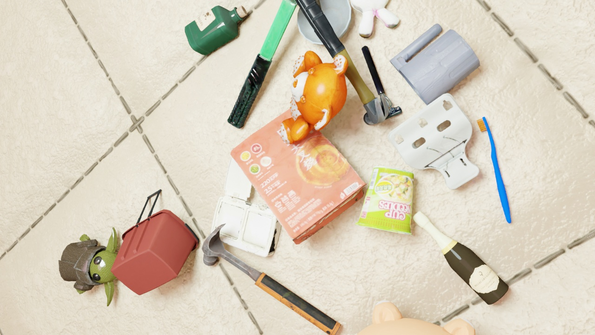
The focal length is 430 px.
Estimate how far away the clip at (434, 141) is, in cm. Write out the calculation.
Endpoints: (416, 113), (466, 183)
Physical span ≈ 14.7 cm
Span in the image = √((466 − 416)² + (183 − 113)²) = 86 px
Distance = focal length × physical span / span in the image = 430 × 14.7 / 86 = 73.5 cm
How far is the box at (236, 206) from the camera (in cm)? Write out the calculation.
Endpoints: (231, 159), (271, 255)
Physical span ≈ 21.2 cm
Span in the image = √((271 − 231)² + (255 − 159)²) = 104 px
Distance = focal length × physical span / span in the image = 430 × 21.2 / 104 = 87.7 cm
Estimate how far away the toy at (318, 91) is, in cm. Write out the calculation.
Endpoints: (312, 51), (290, 144)
Physical span ≈ 16.1 cm
Span in the image = √((312 − 290)² + (144 − 51)²) = 96 px
Distance = focal length × physical span / span in the image = 430 × 16.1 / 96 = 72.1 cm
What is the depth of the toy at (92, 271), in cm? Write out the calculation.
Endpoints: (112, 227), (112, 298)
Physical span ≈ 16.6 cm
Span in the image = 298 − 227 = 71 px
Distance = focal length × physical span / span in the image = 430 × 16.6 / 71 = 100.5 cm
